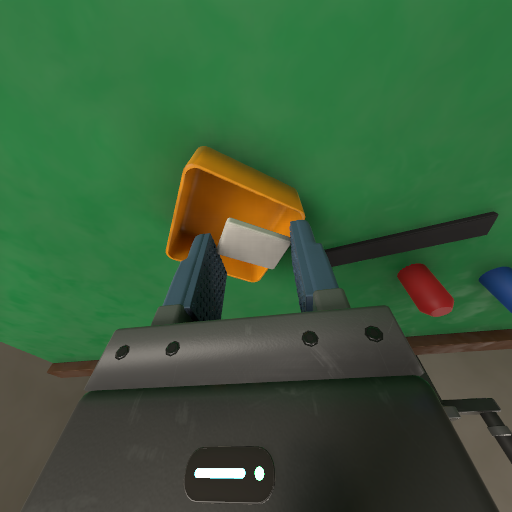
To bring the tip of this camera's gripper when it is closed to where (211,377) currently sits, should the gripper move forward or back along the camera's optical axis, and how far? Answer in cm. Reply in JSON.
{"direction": "back", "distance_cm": 7.5}

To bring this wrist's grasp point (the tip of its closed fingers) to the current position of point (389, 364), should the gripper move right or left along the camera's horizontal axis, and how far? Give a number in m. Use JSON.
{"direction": "right", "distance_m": 0.035}

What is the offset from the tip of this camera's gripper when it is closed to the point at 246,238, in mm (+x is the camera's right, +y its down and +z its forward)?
(-5, -6, -16)

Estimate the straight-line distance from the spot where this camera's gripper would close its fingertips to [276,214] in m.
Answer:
0.114

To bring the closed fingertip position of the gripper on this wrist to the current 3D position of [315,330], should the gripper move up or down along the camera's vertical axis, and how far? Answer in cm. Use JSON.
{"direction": "down", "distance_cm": 2.6}

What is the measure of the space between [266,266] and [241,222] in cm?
3.5

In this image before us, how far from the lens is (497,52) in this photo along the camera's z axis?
0.144 meters

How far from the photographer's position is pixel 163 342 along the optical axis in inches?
2.62

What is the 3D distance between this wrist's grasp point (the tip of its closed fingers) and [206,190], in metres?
0.117

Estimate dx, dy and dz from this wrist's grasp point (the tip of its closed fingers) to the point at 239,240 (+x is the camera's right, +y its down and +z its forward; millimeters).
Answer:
(-9, -5, -15)

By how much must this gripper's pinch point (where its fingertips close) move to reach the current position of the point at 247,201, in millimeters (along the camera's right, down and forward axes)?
(-9, -56, 90)

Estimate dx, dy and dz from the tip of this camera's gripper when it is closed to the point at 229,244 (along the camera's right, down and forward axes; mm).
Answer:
(-15, -3, -13)

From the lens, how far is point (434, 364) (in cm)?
173.9

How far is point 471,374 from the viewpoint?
164.8 centimetres

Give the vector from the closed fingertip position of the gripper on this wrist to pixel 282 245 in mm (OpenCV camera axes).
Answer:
(16, -2, -12)

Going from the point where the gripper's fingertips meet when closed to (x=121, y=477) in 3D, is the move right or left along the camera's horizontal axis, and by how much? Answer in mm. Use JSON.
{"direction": "left", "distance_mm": 29}

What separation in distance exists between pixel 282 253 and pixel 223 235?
0.123 ft

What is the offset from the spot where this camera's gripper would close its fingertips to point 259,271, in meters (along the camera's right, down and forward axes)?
(0.005, 0.023, 0.114)

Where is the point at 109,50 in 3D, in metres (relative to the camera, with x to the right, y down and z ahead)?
(-0.104, -0.146, 0.143)

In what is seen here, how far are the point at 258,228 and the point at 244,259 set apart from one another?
0.076ft
